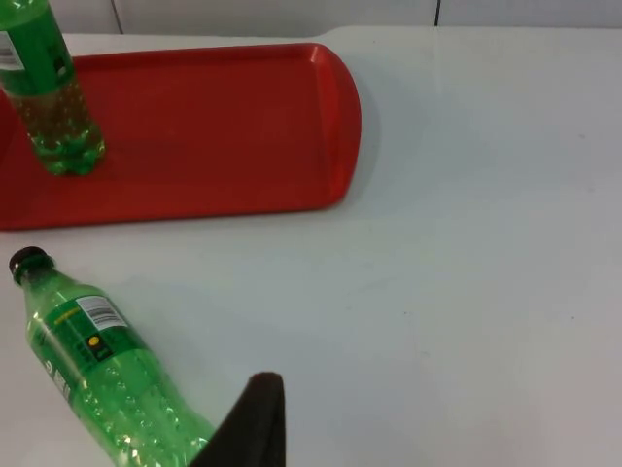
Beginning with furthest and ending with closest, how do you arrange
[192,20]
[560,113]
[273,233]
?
[192,20] → [560,113] → [273,233]

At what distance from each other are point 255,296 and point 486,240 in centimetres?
19.8

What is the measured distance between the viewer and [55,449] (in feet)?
1.308

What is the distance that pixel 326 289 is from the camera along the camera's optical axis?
0.472 metres

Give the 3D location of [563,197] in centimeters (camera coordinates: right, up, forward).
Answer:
(22.3, 4.7, 52.5)

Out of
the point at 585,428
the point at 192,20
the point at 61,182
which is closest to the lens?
the point at 585,428

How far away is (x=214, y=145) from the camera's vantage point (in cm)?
58.4

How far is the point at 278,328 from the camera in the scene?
1.478 feet

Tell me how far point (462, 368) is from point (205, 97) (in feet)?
1.288

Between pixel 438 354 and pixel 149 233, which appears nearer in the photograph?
pixel 438 354

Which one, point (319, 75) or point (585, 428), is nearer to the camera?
point (585, 428)

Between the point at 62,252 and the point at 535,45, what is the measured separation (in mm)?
547

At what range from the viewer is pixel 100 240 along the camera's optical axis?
1.692 ft

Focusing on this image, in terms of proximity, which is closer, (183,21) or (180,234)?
(180,234)

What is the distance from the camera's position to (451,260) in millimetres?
485

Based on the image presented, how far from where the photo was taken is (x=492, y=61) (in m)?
0.660

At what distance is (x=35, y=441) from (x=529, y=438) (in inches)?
12.90

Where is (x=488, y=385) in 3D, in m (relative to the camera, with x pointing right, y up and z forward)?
(0.124, -0.094, 0.413)

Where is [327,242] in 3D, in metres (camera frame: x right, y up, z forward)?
(0.015, 0.007, 0.503)

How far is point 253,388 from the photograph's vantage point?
107 millimetres

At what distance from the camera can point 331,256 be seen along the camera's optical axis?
0.493m

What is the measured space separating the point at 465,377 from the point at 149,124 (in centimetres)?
40.0

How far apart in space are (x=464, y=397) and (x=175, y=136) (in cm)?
37.3
